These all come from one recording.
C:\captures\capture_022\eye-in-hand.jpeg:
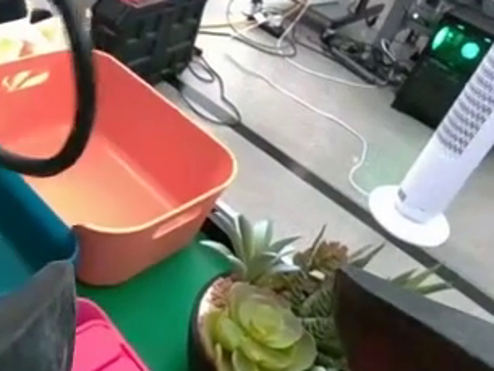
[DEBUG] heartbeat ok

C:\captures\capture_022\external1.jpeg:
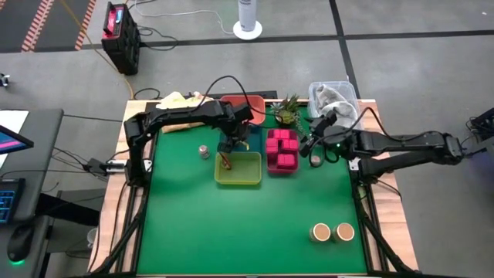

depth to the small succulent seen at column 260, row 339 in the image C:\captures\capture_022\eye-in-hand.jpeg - 29.8 centimeters
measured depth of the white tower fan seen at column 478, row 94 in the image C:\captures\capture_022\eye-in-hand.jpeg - 181.7 centimeters
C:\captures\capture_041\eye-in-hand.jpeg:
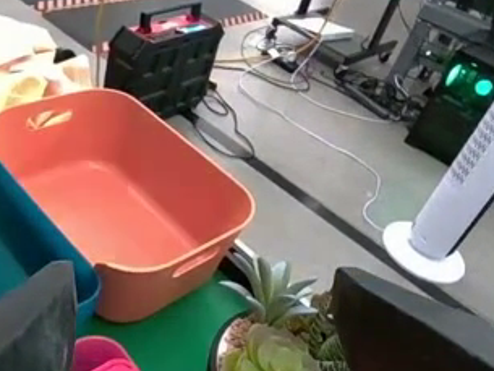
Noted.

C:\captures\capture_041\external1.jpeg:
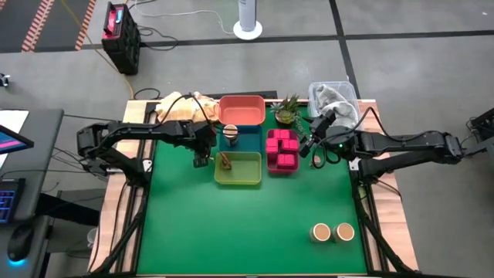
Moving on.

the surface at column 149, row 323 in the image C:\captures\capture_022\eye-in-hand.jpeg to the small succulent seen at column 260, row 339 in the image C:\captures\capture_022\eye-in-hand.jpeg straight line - 10.6 centimeters
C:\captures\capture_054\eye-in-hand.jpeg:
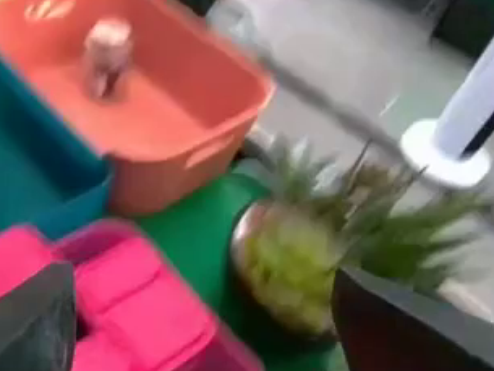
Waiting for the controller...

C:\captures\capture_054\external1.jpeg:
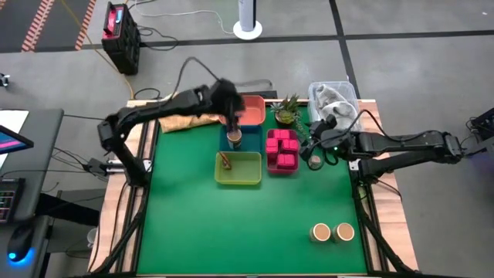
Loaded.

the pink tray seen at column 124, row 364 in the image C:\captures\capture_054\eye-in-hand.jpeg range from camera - 21.5 centimeters
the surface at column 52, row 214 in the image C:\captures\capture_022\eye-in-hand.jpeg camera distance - 33.0 centimeters
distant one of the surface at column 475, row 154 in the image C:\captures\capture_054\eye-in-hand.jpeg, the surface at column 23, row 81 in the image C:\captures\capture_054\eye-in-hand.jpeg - the surface at column 475, row 154 in the image C:\captures\capture_054\eye-in-hand.jpeg
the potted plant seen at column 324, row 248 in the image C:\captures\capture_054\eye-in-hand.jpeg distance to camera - 30.6 centimeters
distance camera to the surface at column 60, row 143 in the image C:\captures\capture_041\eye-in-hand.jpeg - 48.0 centimeters
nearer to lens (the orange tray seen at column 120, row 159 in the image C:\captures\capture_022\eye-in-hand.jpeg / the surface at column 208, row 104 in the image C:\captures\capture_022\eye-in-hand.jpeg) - the orange tray seen at column 120, row 159 in the image C:\captures\capture_022\eye-in-hand.jpeg
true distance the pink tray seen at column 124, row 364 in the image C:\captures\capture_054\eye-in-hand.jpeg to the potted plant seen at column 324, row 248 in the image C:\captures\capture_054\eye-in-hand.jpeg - 13.7 centimeters
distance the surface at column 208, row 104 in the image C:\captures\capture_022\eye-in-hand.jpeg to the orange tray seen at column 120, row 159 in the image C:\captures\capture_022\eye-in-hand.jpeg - 202.6 centimeters
